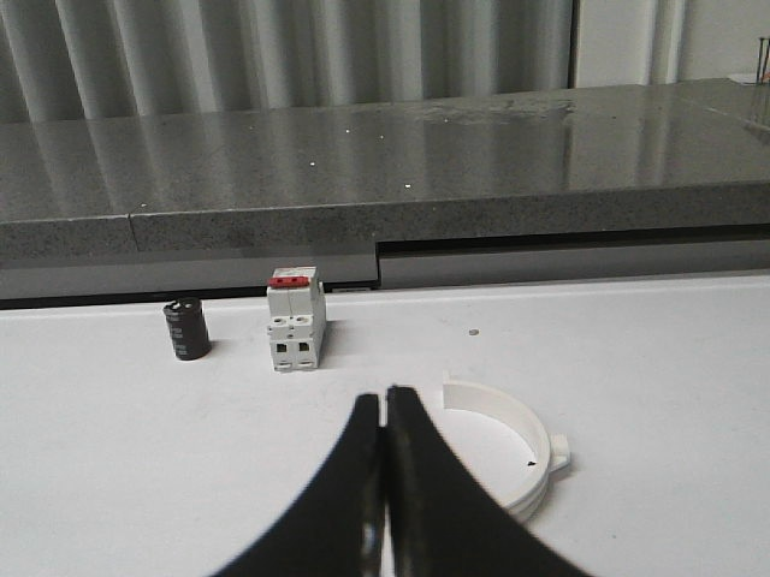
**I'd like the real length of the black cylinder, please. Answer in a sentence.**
At its longest, the black cylinder measures roughly 2.1 in.

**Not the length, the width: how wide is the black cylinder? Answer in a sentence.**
To fit around the black cylinder, the fingers should spread 1.2 in.

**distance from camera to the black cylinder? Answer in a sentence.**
In this image, the depth of the black cylinder is roughly 19.5 in.

